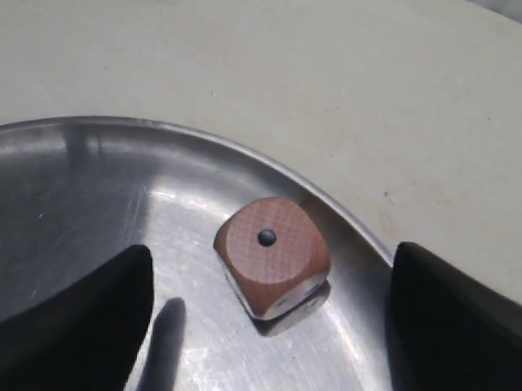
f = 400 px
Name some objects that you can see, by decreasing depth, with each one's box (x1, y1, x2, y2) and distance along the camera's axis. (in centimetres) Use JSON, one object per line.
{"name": "silver metal plate", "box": [0, 117, 392, 391], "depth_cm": 15.2}
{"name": "brown wooden die", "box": [215, 197, 330, 320], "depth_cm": 11.9}

